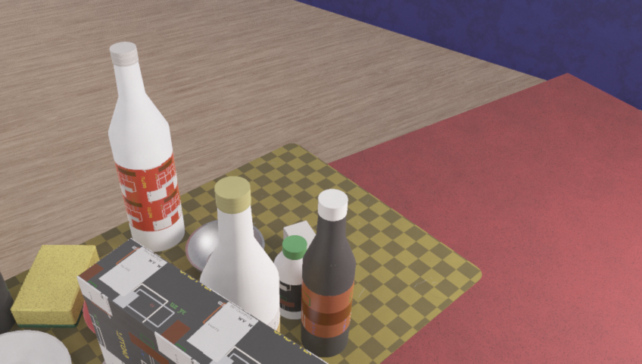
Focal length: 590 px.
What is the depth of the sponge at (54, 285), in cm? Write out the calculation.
Physical size ≈ 11.4 cm
Endpoints: (41, 327), (67, 245)
Size in the image = √((67 - 41)² + (327 - 245)²) = 86 px
Depth = focal length × physical size / size in the image = 590 × 11.4 / 86 = 78.2 cm
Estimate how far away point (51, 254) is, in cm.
78.7
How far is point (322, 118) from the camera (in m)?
2.51
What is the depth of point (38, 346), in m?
0.70
